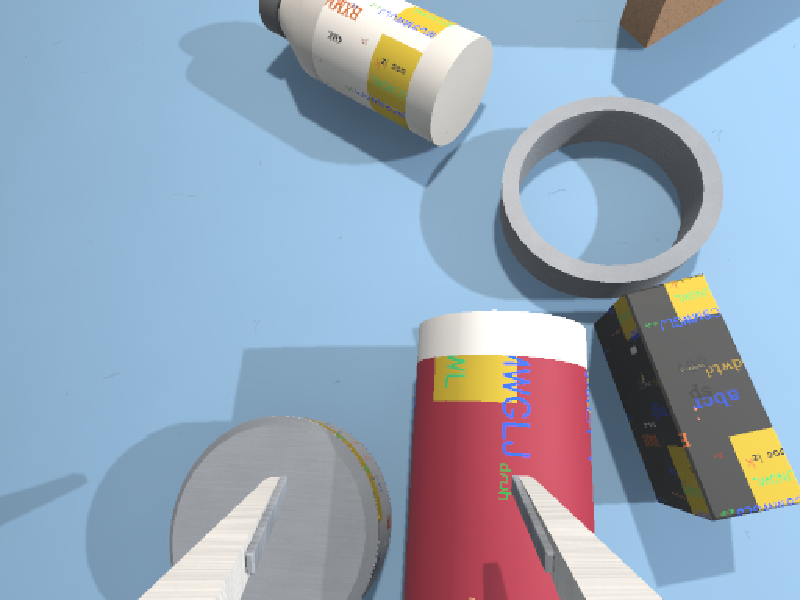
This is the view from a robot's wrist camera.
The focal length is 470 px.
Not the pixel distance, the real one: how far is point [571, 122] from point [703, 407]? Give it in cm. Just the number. 13.9
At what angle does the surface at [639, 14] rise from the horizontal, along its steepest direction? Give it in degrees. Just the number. 90
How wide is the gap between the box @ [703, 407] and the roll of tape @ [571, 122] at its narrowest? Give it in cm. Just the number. 0.9
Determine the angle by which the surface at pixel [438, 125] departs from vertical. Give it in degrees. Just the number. 0
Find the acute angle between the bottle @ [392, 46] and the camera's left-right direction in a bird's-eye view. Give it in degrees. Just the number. 37
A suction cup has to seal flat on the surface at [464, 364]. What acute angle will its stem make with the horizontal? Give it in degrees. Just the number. 68
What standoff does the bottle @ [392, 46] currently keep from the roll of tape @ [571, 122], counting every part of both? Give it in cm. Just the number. 3.5
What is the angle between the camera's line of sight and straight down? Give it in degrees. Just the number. 19
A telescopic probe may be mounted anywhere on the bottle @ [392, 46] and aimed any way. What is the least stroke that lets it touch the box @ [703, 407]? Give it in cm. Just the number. 11.4
